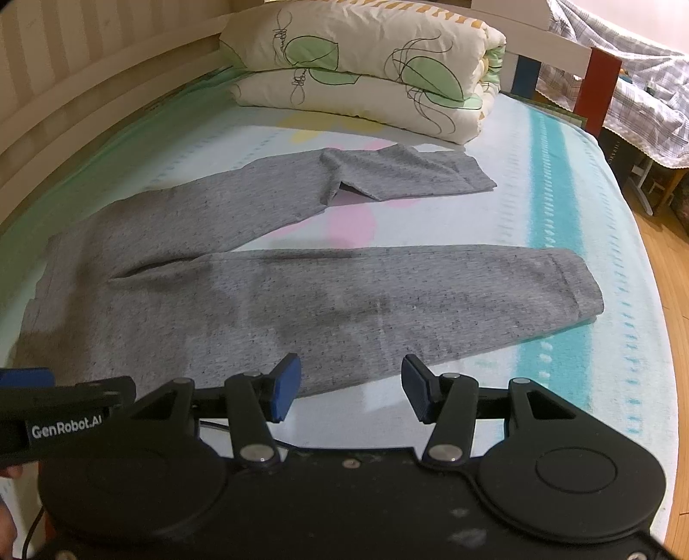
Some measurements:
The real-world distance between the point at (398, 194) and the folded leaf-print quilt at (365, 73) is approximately 0.34 metres.
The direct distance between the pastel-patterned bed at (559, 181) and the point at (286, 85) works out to 0.69 metres.
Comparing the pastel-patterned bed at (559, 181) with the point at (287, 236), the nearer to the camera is the point at (287, 236).
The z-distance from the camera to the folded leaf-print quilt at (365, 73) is 0.59 metres.
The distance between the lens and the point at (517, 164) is 0.61 metres.
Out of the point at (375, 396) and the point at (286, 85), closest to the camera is the point at (375, 396).
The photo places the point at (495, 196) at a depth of 0.53 metres.
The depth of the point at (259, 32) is 0.56 metres.
